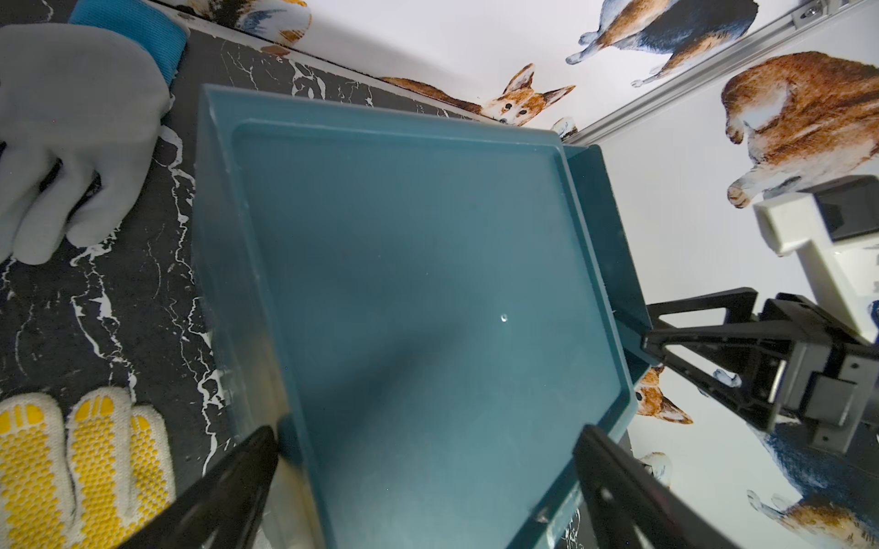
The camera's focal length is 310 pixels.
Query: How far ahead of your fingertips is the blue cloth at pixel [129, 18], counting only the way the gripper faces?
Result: approximately 241 millimetres
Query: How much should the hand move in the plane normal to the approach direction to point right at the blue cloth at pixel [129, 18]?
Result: 240 millimetres left, then 145 millimetres up
